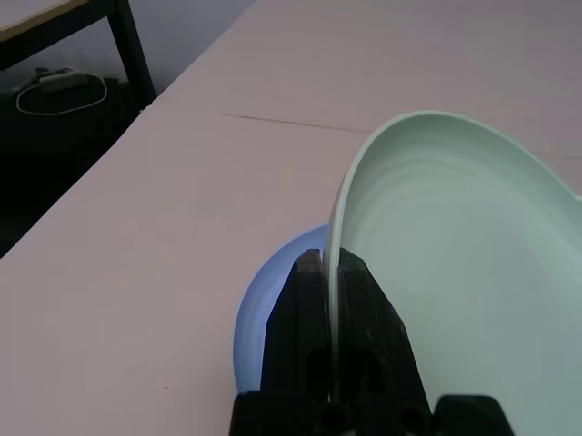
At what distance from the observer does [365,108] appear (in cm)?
42.2

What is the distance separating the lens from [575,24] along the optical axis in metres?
0.584

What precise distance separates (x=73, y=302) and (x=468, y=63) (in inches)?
21.89

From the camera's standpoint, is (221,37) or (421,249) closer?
(421,249)

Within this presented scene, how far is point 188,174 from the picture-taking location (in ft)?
1.144

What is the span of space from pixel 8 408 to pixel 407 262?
0.797 ft

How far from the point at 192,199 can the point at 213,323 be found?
12.8cm

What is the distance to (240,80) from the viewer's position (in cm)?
48.4

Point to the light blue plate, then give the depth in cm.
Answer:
[263,295], 23.6 cm

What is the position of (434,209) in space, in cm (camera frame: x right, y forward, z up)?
(6.6, 16.3, 0.5)

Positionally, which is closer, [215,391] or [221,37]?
[215,391]

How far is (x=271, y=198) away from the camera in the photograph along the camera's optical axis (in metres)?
0.322

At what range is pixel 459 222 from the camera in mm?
166

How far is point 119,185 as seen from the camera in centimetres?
34.1

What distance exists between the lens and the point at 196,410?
20.4 centimetres

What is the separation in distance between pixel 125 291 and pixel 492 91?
0.470 m

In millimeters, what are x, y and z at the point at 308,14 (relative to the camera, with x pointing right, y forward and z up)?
(32, 660, 385)

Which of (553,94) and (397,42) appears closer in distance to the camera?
(553,94)
